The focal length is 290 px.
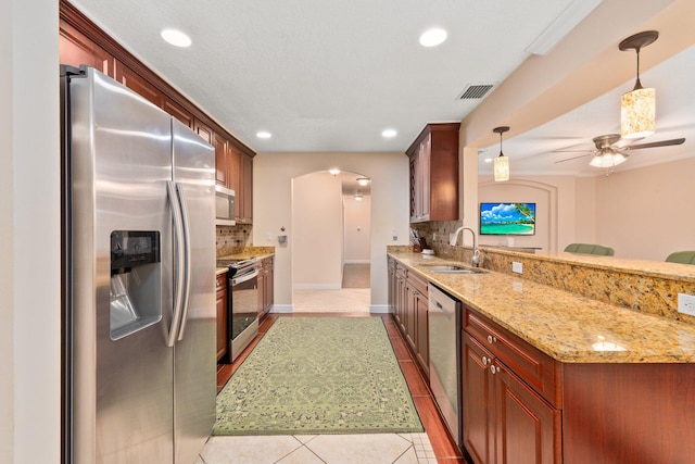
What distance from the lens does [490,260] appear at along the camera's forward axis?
8.96 ft

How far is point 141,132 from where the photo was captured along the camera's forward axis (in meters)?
1.16

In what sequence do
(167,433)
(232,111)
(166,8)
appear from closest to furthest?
(167,433), (166,8), (232,111)

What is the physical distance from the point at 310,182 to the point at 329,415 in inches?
207

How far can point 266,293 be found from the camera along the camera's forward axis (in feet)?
13.8

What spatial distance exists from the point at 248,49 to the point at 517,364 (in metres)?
2.34

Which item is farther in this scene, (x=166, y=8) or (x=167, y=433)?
(x=166, y=8)

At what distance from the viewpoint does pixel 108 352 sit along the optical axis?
40.1 inches

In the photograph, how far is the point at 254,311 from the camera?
345 centimetres

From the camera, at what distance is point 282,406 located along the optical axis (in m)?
2.11

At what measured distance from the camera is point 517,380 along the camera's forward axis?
113 centimetres

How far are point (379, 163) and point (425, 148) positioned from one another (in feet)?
3.50

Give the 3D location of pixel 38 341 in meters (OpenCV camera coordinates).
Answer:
(-0.77, 0.27, 0.72)

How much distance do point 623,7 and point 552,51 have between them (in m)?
0.47

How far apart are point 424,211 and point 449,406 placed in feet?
7.54

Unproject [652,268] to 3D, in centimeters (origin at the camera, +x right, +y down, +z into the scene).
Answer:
(142, 17, 134)

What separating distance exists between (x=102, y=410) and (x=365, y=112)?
2.91 m

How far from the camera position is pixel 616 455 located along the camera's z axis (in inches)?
35.3

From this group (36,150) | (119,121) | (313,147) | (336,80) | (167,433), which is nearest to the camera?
(36,150)

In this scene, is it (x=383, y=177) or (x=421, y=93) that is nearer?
(x=421, y=93)

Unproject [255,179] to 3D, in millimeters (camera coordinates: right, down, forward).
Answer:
(-1474, -837, 4609)

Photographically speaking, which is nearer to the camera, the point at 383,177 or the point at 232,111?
the point at 232,111

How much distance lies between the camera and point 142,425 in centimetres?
117
